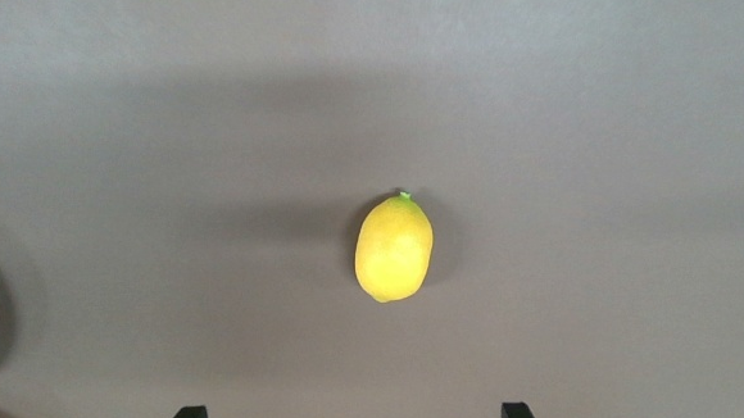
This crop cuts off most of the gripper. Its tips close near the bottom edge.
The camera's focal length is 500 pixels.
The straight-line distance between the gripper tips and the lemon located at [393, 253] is 0.222 meters.
